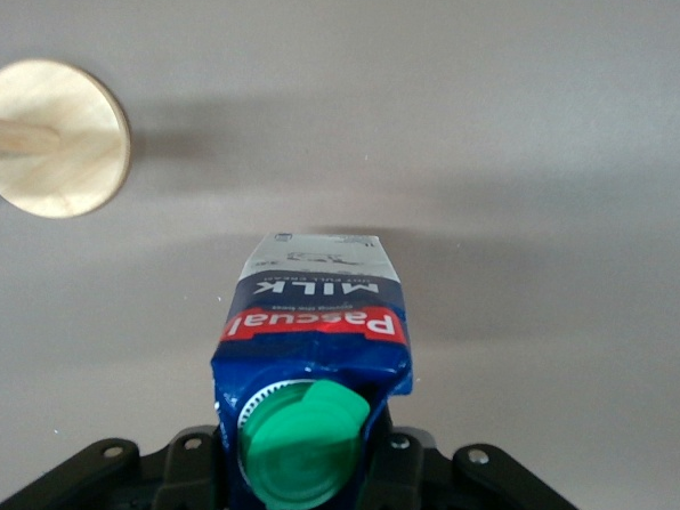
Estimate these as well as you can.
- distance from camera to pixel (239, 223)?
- Pixel (239, 223) is at a depth of 14.9 inches.
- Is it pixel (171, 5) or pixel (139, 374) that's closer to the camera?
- When pixel (171, 5) and pixel (139, 374) are compared by distance to the camera, the closer is pixel (171, 5).
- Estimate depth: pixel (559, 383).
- The estimated depth of pixel (559, 383) from the camera is 16.1 inches.
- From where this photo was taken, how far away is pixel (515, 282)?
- The camera sees pixel (515, 282) at a depth of 15.4 inches.
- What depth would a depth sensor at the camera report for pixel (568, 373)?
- Measured from the camera, pixel (568, 373) is 16.0 inches away.
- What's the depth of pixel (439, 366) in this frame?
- Pixel (439, 366) sits 15.9 inches from the camera.
